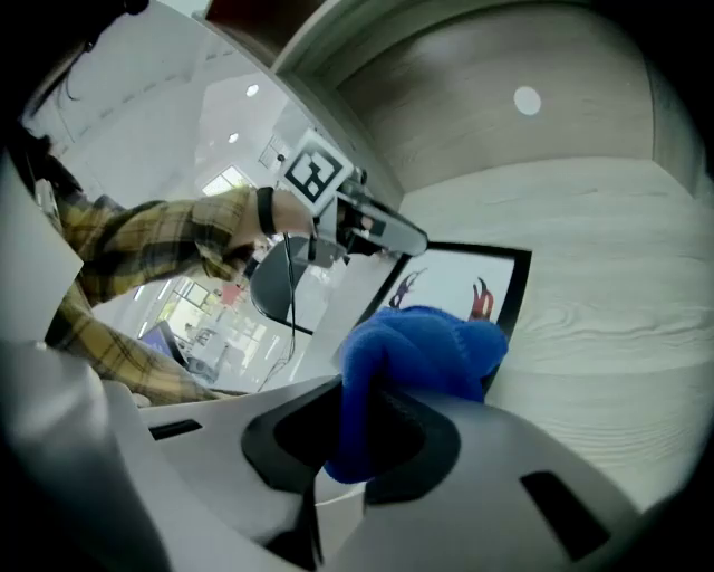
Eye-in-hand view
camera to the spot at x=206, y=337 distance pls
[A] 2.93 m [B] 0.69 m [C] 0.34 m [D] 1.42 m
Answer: [A]
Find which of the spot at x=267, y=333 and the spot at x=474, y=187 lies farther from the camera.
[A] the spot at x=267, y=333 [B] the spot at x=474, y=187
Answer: [A]
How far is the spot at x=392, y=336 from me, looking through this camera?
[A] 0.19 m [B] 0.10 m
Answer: [B]
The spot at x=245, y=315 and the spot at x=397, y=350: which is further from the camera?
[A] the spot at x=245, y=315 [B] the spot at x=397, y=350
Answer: [A]
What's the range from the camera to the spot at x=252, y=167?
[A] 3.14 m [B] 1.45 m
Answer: [A]
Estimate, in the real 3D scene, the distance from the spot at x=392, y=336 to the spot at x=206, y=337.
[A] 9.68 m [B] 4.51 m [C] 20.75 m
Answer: [B]
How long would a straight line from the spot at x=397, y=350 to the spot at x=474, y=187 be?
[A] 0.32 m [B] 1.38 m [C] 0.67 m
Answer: [A]
